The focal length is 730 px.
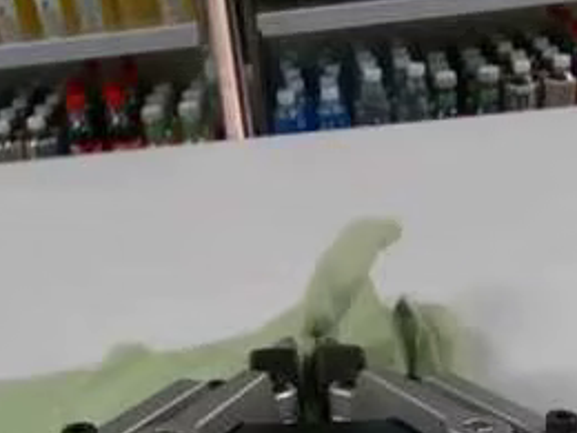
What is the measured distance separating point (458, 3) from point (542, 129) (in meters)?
0.848

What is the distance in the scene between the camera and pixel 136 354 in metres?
0.312

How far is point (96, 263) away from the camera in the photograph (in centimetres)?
40.3

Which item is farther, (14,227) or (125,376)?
(14,227)

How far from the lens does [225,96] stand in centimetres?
128.3

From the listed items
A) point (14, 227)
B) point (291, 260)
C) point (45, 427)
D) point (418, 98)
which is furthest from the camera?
point (418, 98)

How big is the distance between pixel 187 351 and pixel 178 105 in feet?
3.943

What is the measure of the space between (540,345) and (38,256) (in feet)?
0.899

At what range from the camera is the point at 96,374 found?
0.308 m

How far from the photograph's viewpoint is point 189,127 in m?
1.387

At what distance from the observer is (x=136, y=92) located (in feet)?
4.752

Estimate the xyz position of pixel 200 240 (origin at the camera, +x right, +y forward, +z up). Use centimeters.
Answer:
(-4.9, 41.1, -1.4)

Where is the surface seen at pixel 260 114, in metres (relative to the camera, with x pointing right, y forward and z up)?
(-0.049, 1.331, 0.184)

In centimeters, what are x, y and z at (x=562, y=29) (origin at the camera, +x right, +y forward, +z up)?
(55.9, 146.4, 37.9)

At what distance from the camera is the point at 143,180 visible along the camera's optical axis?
499mm

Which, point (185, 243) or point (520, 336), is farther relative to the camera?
point (185, 243)

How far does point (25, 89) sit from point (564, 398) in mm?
1511

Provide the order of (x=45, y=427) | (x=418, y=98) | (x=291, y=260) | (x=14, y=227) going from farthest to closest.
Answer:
1. (x=418, y=98)
2. (x=14, y=227)
3. (x=291, y=260)
4. (x=45, y=427)

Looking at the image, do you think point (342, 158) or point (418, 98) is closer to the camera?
point (342, 158)

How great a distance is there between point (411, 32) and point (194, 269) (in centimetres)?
128.6

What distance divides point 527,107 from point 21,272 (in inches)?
45.01

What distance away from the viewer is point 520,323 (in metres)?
0.313

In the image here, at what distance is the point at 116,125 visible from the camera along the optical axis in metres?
1.382
